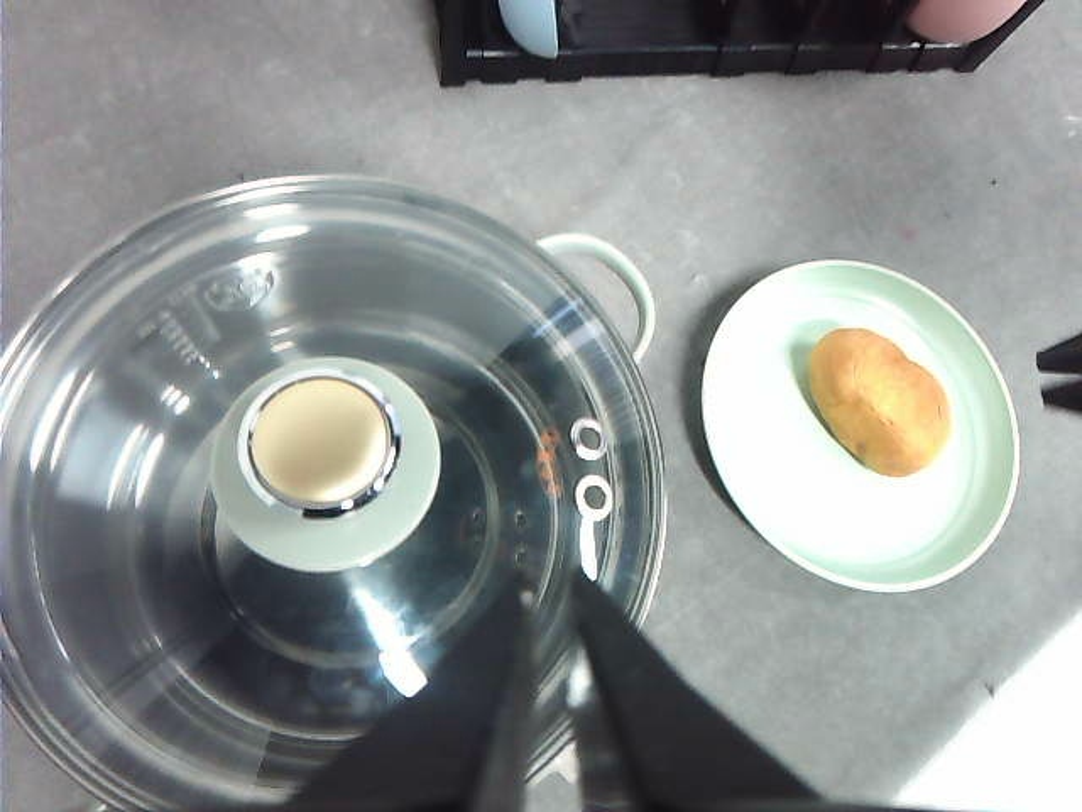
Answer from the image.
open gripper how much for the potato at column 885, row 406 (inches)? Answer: 2.4in
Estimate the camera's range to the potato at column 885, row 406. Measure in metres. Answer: 0.439m
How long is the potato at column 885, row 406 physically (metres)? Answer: 0.092m
